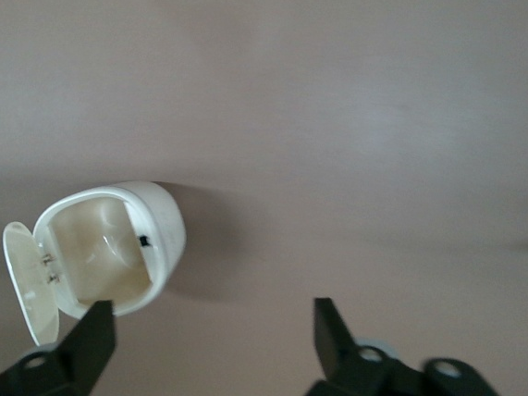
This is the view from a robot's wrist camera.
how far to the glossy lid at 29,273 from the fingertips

26.9 cm from the fingertips.

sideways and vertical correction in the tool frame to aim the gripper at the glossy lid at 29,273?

Move 19.3 cm to the left and 6.4 cm down.

